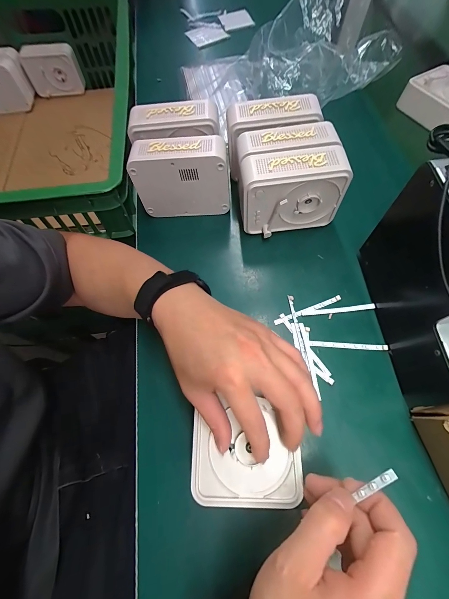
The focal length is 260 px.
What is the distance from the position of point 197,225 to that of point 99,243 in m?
0.152

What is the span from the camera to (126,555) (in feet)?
1.178

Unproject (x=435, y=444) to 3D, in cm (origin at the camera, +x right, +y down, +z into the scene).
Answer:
(20.7, 14.2, 25.6)

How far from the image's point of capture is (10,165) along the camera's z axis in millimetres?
628

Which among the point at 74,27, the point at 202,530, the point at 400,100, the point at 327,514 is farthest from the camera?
the point at 74,27

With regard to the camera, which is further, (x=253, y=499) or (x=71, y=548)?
(x=71, y=548)

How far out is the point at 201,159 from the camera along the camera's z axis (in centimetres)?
31.7

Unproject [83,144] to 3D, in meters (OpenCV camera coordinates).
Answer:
(-0.340, -0.373, 0.630)

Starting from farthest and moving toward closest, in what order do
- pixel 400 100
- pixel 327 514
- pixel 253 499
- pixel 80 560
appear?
pixel 400 100, pixel 80 560, pixel 253 499, pixel 327 514

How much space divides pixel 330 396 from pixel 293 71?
456mm

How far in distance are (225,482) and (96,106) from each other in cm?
89.9

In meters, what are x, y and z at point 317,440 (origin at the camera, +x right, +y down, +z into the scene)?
(0.097, 0.147, 0.272)

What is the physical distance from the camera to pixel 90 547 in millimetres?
369

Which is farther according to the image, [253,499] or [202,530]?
[202,530]

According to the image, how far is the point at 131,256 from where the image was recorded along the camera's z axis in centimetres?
31.8

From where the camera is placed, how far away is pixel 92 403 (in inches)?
17.91

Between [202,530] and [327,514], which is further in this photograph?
[202,530]

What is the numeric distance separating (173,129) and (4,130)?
0.597m

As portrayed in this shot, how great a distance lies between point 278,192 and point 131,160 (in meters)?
0.185

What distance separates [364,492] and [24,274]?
34.3 centimetres

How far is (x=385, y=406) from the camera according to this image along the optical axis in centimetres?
28.1

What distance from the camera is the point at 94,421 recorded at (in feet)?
1.441

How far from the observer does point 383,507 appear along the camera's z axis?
0.172 metres
